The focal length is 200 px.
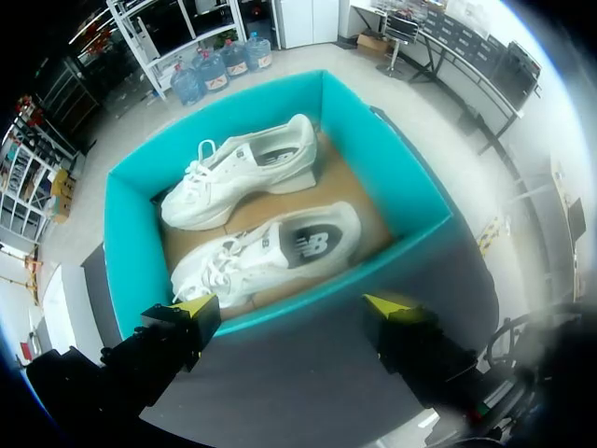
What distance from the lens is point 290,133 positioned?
0.276 m

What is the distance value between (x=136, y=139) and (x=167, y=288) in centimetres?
231.4

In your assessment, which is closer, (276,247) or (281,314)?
(281,314)

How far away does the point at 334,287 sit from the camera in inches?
5.96

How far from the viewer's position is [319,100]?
0.300m

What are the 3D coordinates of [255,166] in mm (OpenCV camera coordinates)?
(-49, -79, 250)

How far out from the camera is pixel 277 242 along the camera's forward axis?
0.196 meters

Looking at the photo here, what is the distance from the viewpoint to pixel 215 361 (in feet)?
0.879

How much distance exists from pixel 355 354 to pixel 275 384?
0.473ft

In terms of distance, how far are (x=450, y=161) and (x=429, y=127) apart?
15.06 inches

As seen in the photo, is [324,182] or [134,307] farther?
[324,182]

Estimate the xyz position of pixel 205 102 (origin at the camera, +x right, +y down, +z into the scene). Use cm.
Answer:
(-87.8, -125.4, 156.9)

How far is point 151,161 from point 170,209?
0.090 meters

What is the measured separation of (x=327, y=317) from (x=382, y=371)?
0.154 m

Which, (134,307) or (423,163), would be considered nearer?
(134,307)

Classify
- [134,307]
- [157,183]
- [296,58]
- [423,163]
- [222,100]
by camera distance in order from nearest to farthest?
1. [134,307]
2. [222,100]
3. [157,183]
4. [423,163]
5. [296,58]

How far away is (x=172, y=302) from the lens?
27.9 cm

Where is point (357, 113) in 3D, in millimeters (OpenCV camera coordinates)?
(92, -159, 234)

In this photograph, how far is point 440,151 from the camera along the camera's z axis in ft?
4.074

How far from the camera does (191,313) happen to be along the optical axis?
0.075 meters

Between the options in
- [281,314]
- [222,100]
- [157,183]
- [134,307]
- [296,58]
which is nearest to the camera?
[281,314]

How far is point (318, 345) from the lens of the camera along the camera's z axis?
0.271m

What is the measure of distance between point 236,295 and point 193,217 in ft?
0.493
